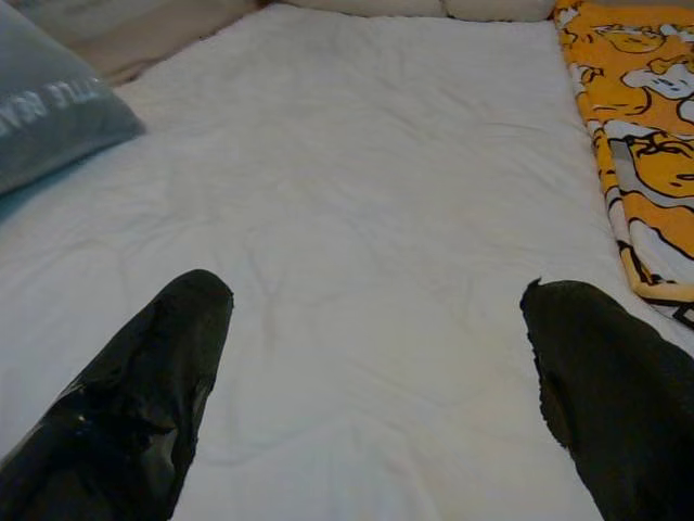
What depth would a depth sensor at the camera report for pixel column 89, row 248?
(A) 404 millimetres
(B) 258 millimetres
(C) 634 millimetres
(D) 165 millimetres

A

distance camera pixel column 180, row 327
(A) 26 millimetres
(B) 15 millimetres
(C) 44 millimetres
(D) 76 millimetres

D

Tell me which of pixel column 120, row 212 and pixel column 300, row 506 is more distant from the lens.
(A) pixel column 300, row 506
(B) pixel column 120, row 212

B

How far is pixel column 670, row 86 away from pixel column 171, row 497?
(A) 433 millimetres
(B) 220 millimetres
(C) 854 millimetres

C

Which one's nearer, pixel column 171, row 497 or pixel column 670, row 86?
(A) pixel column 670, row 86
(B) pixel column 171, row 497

B

